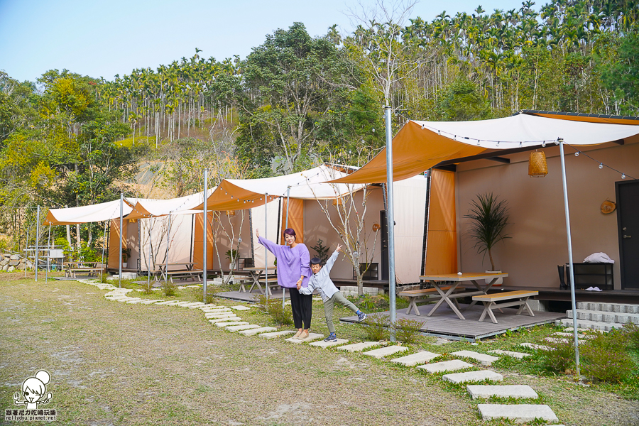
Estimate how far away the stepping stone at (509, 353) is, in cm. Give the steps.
Opposite edges: (488, 350), (527, 356)
Real span ≈ 34.3 cm
Span in pixels = √((527 - 488)² + (356 - 350)²) = 39 px
Focal length ≈ 460 px
Distance = focal length × real span / span in pixels = 460 × 34.3 / 39 = 404.6 cm
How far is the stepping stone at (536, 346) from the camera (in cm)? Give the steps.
Opposite edges: (520, 344), (552, 349)
Real span ≈ 30.1 cm
Span in pixels = √((552 - 520)² + (349 - 344)²) = 32 px
Distance = focal length × real span / span in pixels = 460 × 30.1 / 32 = 432.7 cm
